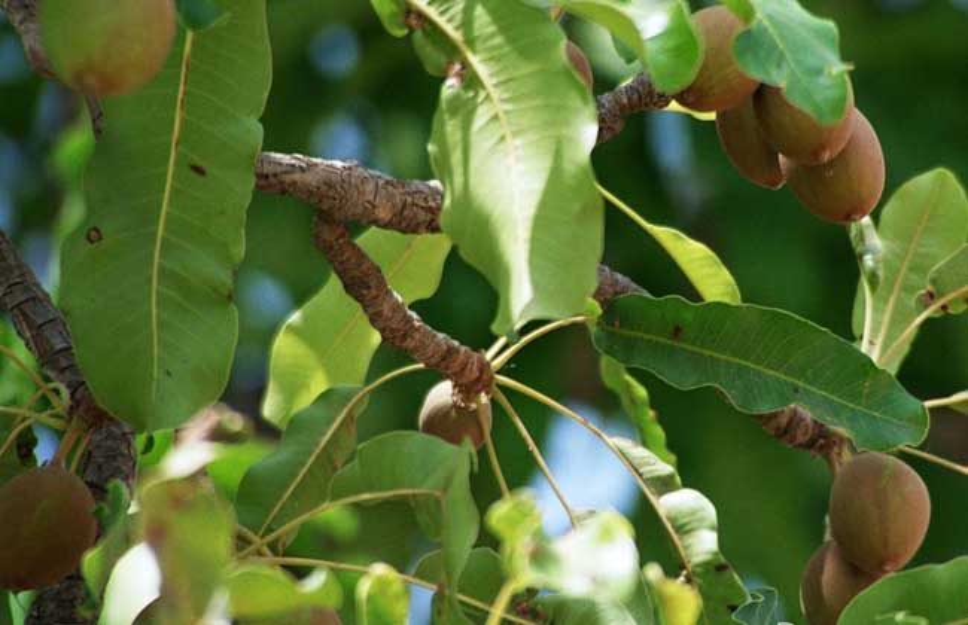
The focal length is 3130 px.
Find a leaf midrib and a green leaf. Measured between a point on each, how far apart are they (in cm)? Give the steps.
Leaf midrib: pixel (167, 209), depth ≈ 114.9 cm
Green leaf: pixel (761, 363), depth ≈ 124.5 cm
Offset in the image plane ≈ 23.4 cm
Depth offset = 124.5 − 114.9 = 9.6 cm
Distance = √(offset in the image plane² + depth offset²) = √(23.4² + 9.6²) = 25.3 cm
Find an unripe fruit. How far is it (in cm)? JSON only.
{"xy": [879, 512], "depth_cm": 128.0}
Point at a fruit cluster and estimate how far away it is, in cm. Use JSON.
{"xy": [784, 131], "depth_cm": 116.2}
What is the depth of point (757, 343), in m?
1.24
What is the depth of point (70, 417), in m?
1.26
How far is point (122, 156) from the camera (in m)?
1.14
